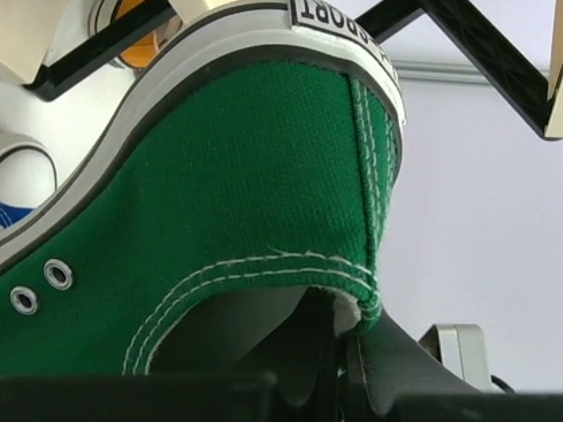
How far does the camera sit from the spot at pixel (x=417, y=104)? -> 1019 millimeters
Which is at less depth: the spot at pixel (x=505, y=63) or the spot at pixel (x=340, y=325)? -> The spot at pixel (x=340, y=325)
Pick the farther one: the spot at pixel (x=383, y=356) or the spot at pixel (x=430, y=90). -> The spot at pixel (x=430, y=90)
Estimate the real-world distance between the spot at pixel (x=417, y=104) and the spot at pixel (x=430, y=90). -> 38 millimeters
